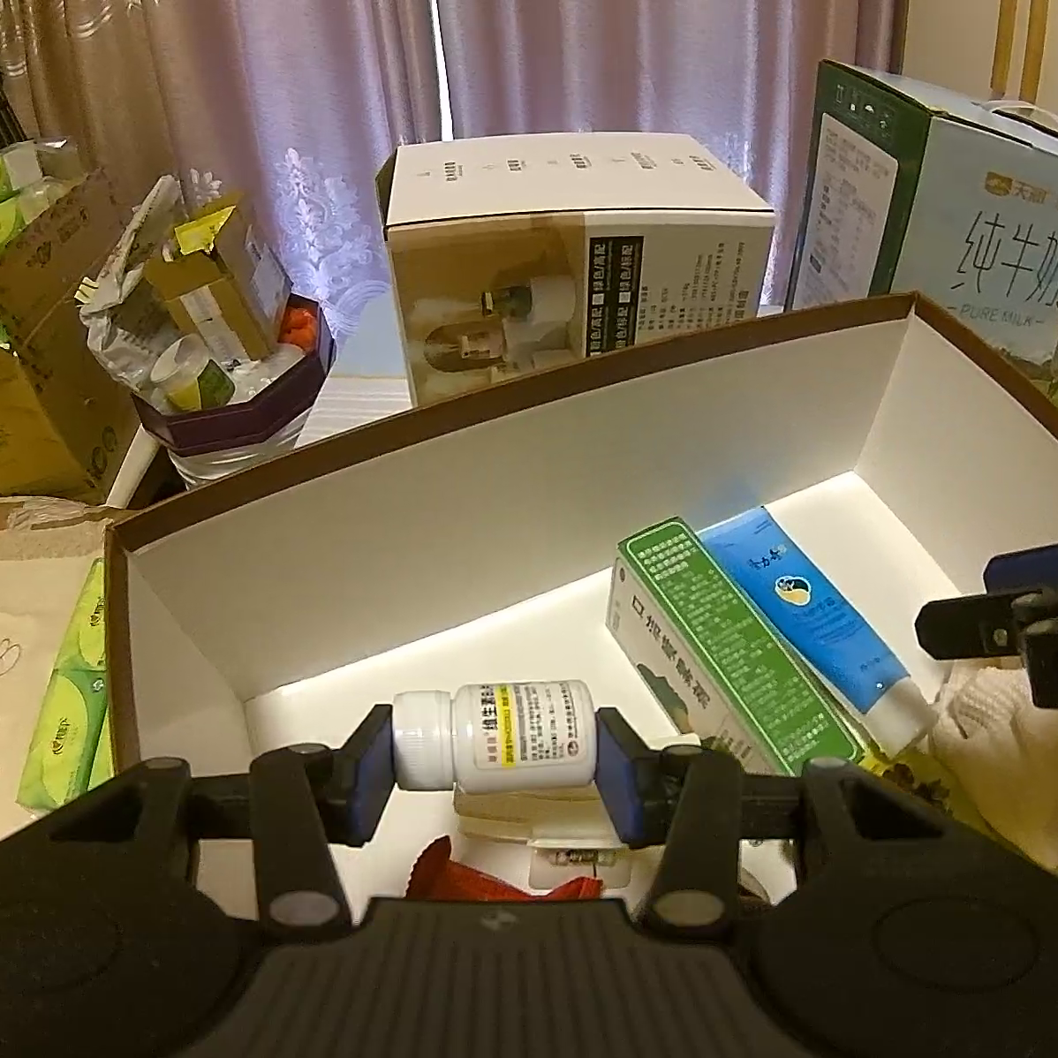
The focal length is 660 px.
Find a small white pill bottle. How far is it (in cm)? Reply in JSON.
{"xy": [494, 735], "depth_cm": 14.1}
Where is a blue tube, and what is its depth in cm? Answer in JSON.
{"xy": [759, 555], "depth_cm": 29.3}
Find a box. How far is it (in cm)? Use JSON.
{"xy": [532, 253], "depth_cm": 27.1}
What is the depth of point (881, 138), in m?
0.241
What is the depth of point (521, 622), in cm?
28.7
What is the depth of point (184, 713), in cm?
18.9
